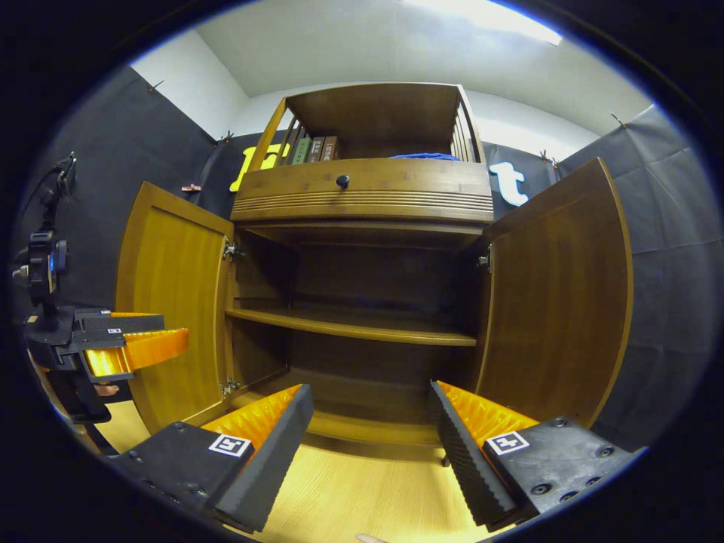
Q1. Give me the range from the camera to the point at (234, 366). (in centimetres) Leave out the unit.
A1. 47.0

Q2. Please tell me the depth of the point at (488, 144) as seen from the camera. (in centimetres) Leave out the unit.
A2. 101.2

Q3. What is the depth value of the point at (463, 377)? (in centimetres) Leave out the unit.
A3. 41.5

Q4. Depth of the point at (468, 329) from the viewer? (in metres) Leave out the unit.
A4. 0.427

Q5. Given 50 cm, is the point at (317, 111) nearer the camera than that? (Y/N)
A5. N

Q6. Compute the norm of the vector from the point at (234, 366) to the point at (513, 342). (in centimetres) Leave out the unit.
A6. 56.3

